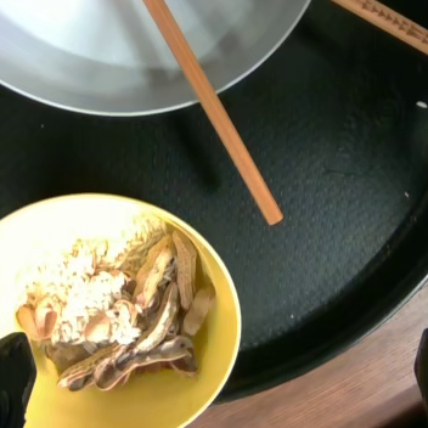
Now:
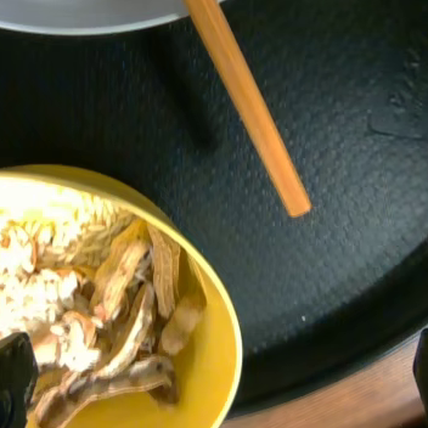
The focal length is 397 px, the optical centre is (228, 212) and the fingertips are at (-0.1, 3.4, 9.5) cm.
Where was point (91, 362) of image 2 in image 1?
[134, 338]
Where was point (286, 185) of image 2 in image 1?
[265, 202]
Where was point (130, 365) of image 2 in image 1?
[161, 343]
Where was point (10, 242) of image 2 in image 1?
[78, 253]
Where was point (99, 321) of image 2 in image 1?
[139, 307]
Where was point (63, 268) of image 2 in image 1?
[114, 271]
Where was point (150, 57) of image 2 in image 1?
[174, 130]
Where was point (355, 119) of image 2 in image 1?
[315, 163]
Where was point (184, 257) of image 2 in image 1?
[199, 260]
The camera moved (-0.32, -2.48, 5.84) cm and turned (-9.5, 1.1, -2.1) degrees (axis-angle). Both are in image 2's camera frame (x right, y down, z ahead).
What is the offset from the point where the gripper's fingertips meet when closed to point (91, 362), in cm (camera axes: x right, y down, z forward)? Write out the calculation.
In image 1: (134, 338)
Lens distortion: small
Corrected for the turn = (134, 338) rotated by (9.5, -1.1, 2.1) degrees = (126, 265)
Parallax in y = 265 - 362 = -97 px
Pixels from centre = 265 - 212 = 53 px
Depth = (focal length * move down - pixels from centre * move ahead) / parallax = (397 * (-2.48) - 53 * 5.84) / (-97) = (-984.56 - 309.52) / (-97) = -1294.08 / (-97) = 13.3 cm
Right of the camera = (x - centre x) * depth / focal length = (91 - 228) * 13.3 / 397 = -4.6 cm
Down from the camera = (y - centre y) * depth / focal length = (362 - 212) * 13.3 / 397 = 5.0 cm
From the fingertips = (right, down, depth) - fingertips = (-4.6, 5.0, 13.3) - (-0.1, 3.4, 9.5) = (-4.5, 1.6, 3.8) cm
Between the fingers? no
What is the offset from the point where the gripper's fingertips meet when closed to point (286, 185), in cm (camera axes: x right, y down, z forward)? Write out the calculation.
In image 1: (265, 202)
Lens distortion: small
Corrected for the turn = (265, 202) rotated by (9.5, -1.1, 2.1) degrees = (259, 137)
Parallax in y = 137 - 185 = -48 px
Pixels from centre = 137 - 212 = -75 px
Depth = (focal length * move down - pixels from centre * move ahead) / parallax = (397 * (-2.48) - (-75) * 5.84) / (-48) = (-984.56 - (-438)) / (-48) = -546.56 / (-48) = 11.4 cm
Right of the camera = (x - centre x) * depth / focal length = (286 - 228) * 11.4 / 397 = 1.7 cm
Down from the camera = (y - centre y) * depth / focal length = (185 - 212) * 11.4 / 397 = -0.8 cm
From the fingertips = (right, down, depth) - fingertips = (1.7, -0.8, 11.4) - (-0.1, 3.4, 9.5) = (1.8, -4.2, 1.9) cm
Between the fingers? no
